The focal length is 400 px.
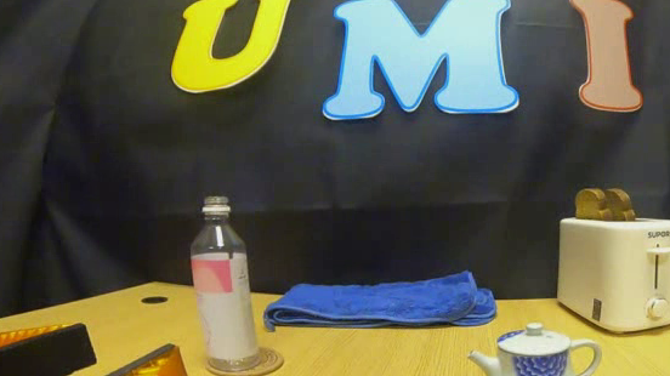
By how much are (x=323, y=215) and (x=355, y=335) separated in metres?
0.28

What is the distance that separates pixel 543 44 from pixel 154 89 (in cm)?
83.1

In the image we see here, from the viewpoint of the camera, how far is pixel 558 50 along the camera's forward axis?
0.62 metres

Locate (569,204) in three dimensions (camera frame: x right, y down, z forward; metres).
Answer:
(0.412, 0.028, 0.594)

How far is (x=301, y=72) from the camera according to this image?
745 mm

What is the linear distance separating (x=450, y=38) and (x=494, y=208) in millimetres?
382

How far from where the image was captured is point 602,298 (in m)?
0.38

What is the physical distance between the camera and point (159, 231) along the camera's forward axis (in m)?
0.78

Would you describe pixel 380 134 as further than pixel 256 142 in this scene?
No

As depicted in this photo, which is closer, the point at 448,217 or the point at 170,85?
the point at 448,217

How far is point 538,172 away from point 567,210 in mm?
95

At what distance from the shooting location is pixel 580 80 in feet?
1.98

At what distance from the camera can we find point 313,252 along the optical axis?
72.0 centimetres

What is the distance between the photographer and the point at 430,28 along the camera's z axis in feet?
2.27

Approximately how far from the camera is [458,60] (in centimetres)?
66.9

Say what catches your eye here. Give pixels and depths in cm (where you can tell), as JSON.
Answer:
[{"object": "thin see-through coaster", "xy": [262, 368]}, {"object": "clear water bottle", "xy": [223, 305]}, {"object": "white-and-blue teapot", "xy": [532, 375], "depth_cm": 22.3}]

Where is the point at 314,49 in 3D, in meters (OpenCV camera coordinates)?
(-0.058, -0.314, 0.746)
